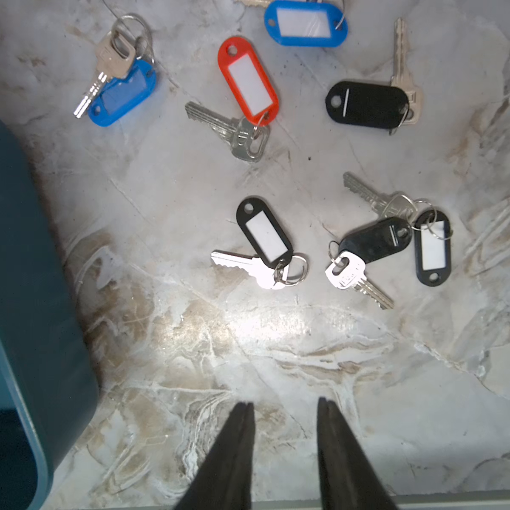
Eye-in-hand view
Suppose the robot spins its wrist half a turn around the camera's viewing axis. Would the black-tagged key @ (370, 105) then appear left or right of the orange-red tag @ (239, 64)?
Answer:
left
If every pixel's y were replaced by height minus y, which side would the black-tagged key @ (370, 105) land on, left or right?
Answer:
right
